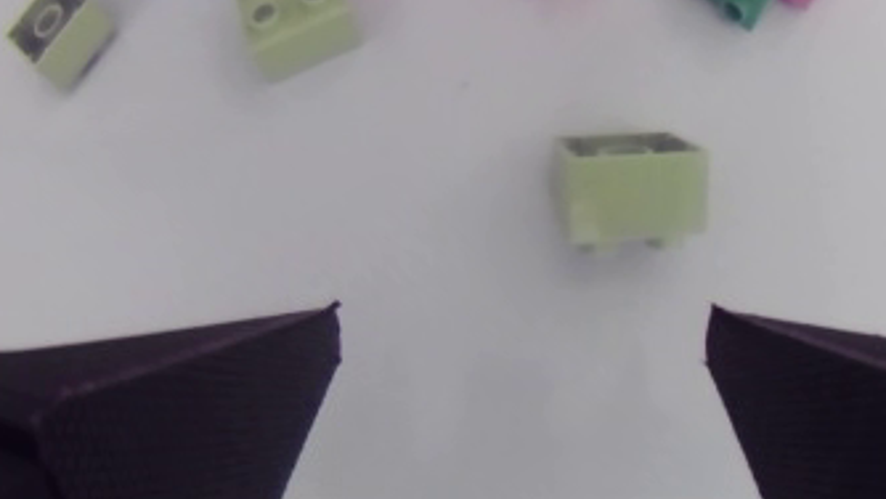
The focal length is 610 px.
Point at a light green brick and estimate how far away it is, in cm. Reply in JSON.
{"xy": [632, 187], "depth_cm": 12.6}
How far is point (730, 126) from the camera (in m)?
0.170
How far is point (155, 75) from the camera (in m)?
0.171
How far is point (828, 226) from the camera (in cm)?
15.9
